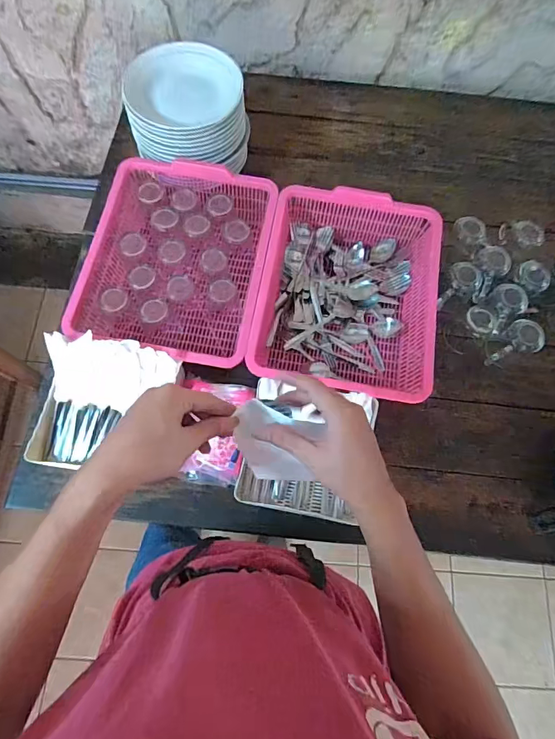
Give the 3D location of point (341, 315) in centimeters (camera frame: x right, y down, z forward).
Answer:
(12.3, -10.4, 81.3)

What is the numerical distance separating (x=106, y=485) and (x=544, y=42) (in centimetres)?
127.4

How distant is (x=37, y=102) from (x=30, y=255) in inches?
24.36

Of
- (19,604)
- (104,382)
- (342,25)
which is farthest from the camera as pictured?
(342,25)

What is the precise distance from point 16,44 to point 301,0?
745 mm

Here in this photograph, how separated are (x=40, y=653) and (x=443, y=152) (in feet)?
3.809

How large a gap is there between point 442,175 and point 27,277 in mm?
1576

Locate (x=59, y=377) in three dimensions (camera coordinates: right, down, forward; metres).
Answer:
(-0.365, 0.013, 0.710)

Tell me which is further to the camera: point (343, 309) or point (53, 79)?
point (53, 79)

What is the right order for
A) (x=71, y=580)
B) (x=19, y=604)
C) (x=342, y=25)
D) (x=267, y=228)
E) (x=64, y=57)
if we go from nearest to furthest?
(x=19, y=604)
(x=71, y=580)
(x=267, y=228)
(x=342, y=25)
(x=64, y=57)

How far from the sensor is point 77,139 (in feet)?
4.573

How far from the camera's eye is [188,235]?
0.787 metres

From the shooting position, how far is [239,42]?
104.4cm

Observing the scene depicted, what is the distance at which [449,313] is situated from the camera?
0.818 metres

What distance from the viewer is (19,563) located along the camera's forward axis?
32.2 cm

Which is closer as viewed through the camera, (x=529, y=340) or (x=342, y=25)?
(x=529, y=340)

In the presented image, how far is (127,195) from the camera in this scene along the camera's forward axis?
81.5cm

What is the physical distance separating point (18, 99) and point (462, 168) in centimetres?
127.5

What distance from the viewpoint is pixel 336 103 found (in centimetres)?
105.1

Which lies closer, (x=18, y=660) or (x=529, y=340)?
(x=18, y=660)

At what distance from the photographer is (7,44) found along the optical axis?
1.098 metres

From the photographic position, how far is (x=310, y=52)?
1.043 m

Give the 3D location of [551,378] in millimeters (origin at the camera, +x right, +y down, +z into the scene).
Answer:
(531, 18, 821)
